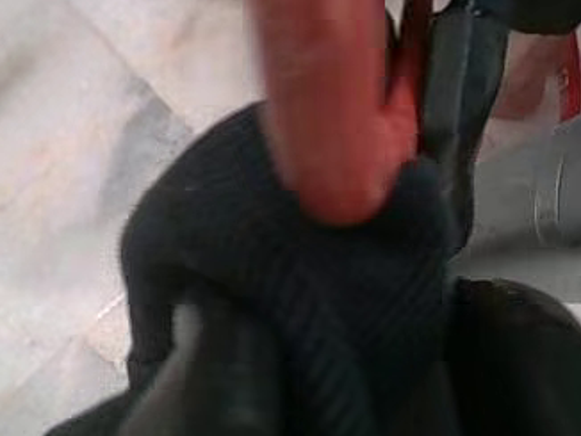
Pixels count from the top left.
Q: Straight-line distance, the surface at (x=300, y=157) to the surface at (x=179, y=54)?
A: Close to 0.979 metres.
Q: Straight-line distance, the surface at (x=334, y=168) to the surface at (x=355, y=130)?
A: Close to 0.005 metres.
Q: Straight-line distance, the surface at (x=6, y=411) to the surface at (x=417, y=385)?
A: Close to 0.805 metres.
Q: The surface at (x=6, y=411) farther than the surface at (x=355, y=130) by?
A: My estimate is 0.726 metres.
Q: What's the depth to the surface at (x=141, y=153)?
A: I'd say 0.941 metres.
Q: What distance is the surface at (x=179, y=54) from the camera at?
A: It's about 1.010 metres away.
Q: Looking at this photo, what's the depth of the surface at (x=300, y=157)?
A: It's about 0.070 metres away.
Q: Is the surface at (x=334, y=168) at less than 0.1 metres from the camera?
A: Yes
